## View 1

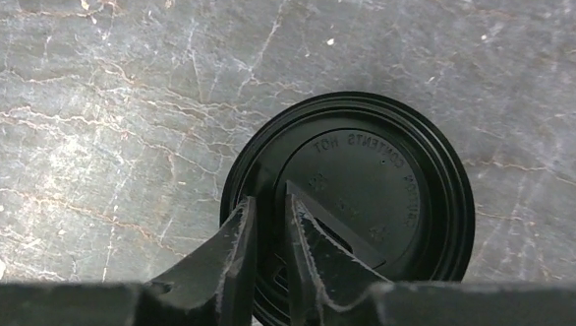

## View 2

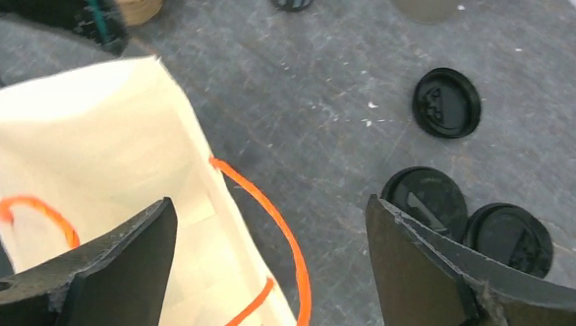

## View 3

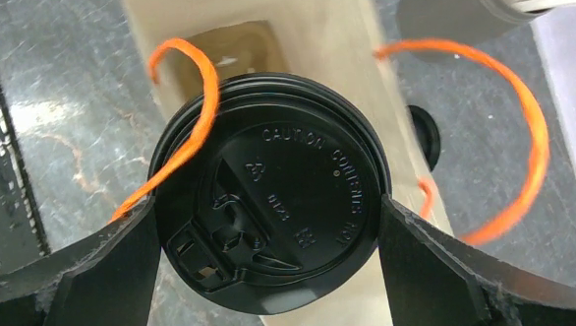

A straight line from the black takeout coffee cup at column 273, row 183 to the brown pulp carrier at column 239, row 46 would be 0.13 metres long.
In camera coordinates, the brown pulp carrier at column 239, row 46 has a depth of 0.25 metres.
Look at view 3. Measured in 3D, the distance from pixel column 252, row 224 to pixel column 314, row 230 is 0.02 metres.
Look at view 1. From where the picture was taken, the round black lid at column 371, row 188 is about 0.17 metres away.
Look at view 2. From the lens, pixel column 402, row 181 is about 0.42 metres away.
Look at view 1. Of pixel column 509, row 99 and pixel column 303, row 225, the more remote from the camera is pixel column 509, row 99.
